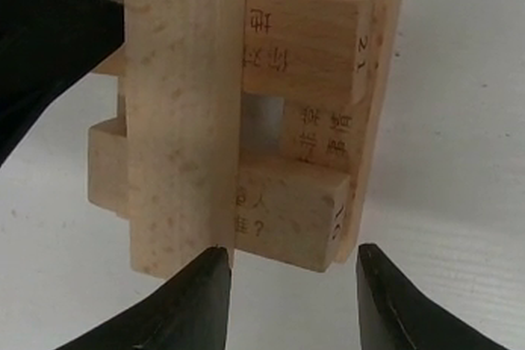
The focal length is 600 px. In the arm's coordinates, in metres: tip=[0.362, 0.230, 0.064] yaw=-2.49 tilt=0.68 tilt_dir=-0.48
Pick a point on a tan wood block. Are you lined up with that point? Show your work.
Tan wood block: at (106, 137)
Going straight down, the gripper lands at: (303, 245)
Error right in the picture ≈ -0.056 m
Error up in the picture ≈ 0.027 m
Picture right, in the arm's axes = (cos(yaw), sin(yaw)) = (cos(-2.49), sin(-2.49)) = (-0.795, -0.606)
Picture up, in the arm's axes = (-sin(yaw), cos(yaw)) = (0.606, -0.795)
Move = error right × picture right + error up × picture up = -0.056 × (-0.795, -0.606) + 0.027 × (0.606, -0.795) = (0.061, 0.012) m
Target = tip + move = (0.362, 0.230) + (0.061, 0.012) = (0.423, 0.242) m
Length of the move = √(0.061² + 0.012²) = 0.062 m
Lined up (within 0.02 m)? 0.062 ≥ 0.02, so no
